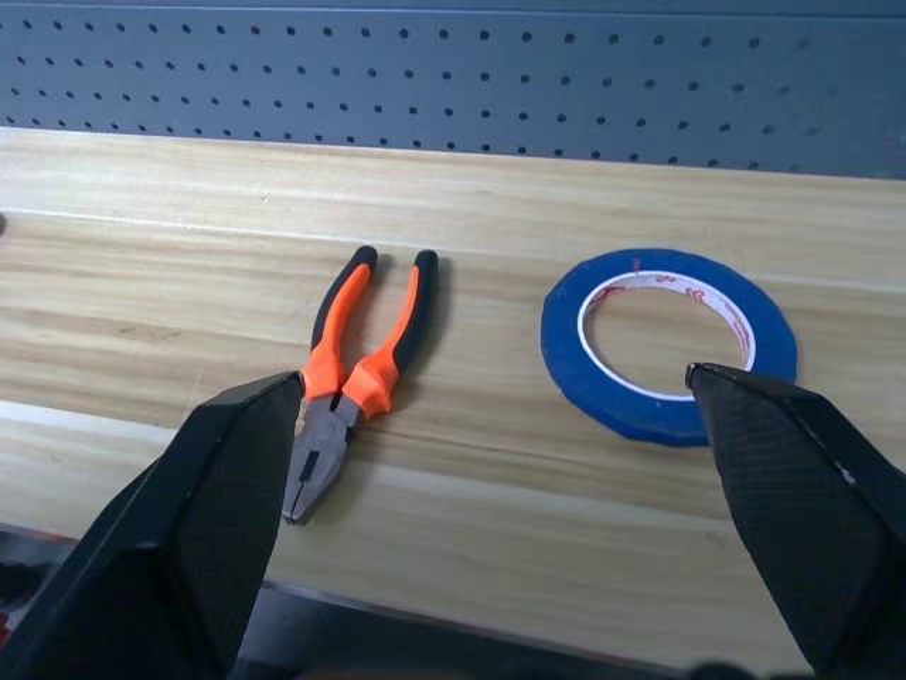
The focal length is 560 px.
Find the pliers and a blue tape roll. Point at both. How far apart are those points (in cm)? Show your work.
Pliers: pixel (341, 404), depth ≈ 22.4 cm
Blue tape roll: pixel (630, 410), depth ≈ 22.2 cm
Offset in the image plane ≈ 11.5 cm
Depth offset = 22.4 − 22.2 = 0.2 cm
Distance = √(offset in the image plane² + depth offset²) = √(11.5² + 0.2²) = 11.5 cm
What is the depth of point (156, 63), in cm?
36.4
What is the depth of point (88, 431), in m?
0.239
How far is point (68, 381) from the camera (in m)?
0.256
